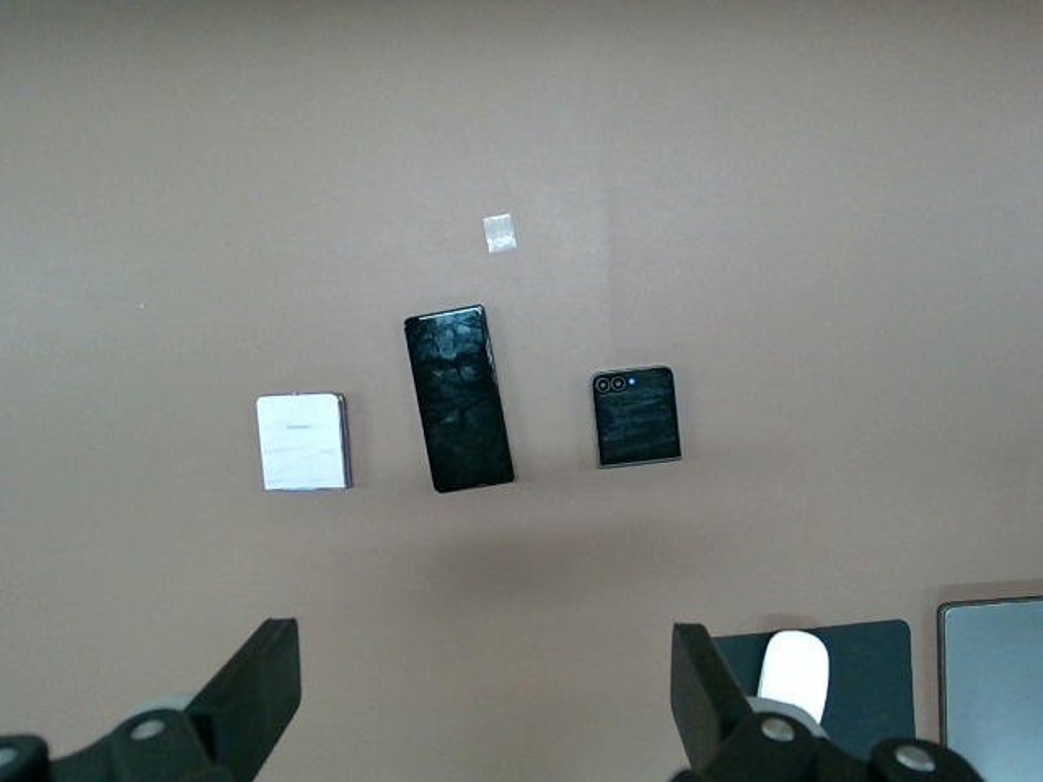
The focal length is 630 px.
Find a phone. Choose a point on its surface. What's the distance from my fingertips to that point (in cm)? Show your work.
Where the fingertips would meet: pixel (486, 636), depth: about 16.4 cm
Phone: pixel (450, 349), depth: about 54.3 cm
Forward = object depth - fingertip depth = 54.3 - 16.4 = 37.9 cm
Right of the fingertips: about -5.5 cm
Down from the fingertips: about -10.4 cm
Total distance = sqrt(forward^2 + right^2 + down^2) = sqrt(37.9^2 + (-5.5)^2 + (-10.4)^2) = 39.7 cm
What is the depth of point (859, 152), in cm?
52.6
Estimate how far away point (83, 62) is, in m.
0.531
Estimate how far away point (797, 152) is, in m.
0.527
